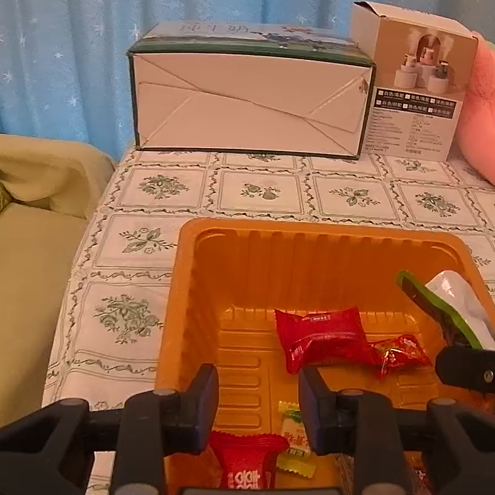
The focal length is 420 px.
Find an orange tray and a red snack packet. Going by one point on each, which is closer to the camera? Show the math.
Orange tray: at (238, 272), depth ≈ 30.8 cm
Red snack packet: at (317, 338), depth ≈ 27.4 cm
Comparison: 27.4 < 30.8
Answer: red snack packet
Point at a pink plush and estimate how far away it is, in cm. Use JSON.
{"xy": [493, 121], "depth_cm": 48.4}
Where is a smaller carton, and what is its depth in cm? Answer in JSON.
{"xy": [424, 55], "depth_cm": 43.0}
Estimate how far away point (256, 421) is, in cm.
26.1
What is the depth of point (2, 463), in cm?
6.0
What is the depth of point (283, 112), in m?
0.46
